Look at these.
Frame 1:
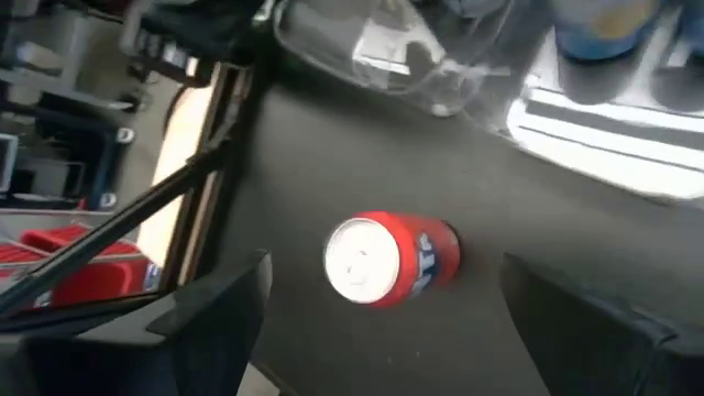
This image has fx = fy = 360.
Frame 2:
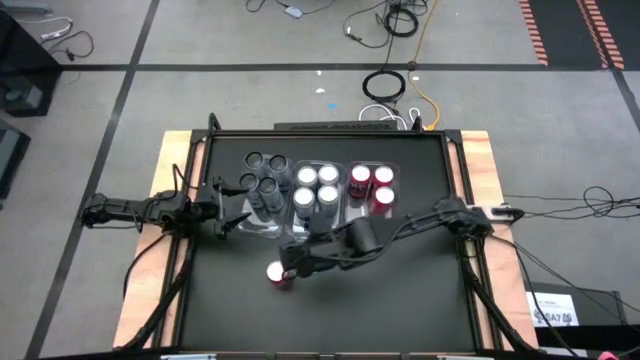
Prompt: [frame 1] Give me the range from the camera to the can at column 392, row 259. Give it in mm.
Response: 222 millimetres

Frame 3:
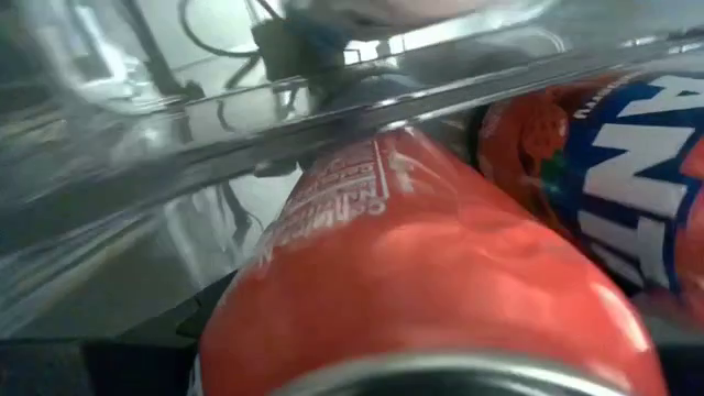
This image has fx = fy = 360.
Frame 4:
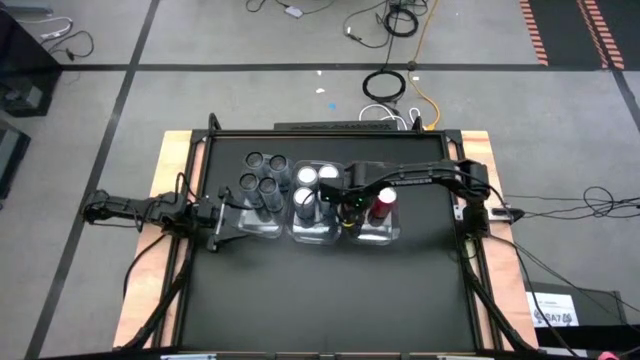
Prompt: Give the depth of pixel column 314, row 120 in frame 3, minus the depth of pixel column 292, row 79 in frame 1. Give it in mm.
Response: -272 millimetres

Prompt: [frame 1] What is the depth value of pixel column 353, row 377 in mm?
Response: 367 millimetres

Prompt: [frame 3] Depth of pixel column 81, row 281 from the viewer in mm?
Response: 170 millimetres

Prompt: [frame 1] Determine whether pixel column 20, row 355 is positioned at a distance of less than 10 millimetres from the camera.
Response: no

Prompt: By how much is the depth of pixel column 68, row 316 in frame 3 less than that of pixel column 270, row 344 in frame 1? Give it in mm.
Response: 249 millimetres

